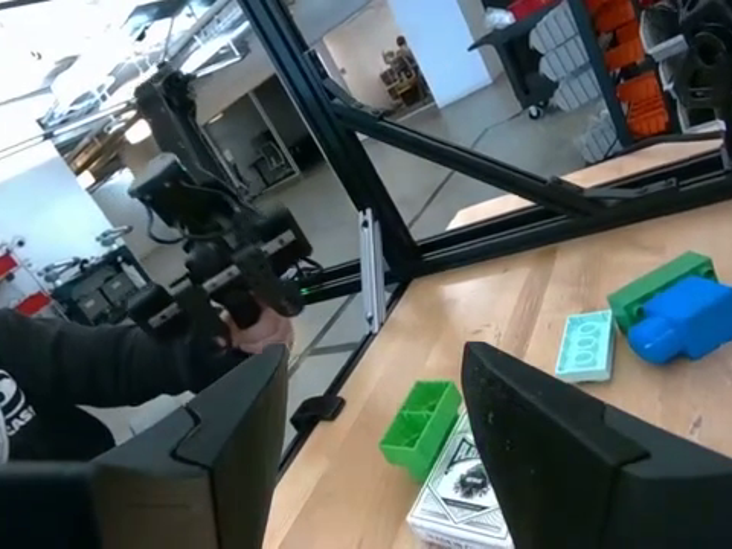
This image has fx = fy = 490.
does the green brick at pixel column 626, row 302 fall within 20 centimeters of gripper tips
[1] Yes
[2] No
2
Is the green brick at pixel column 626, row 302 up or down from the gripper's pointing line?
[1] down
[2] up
1
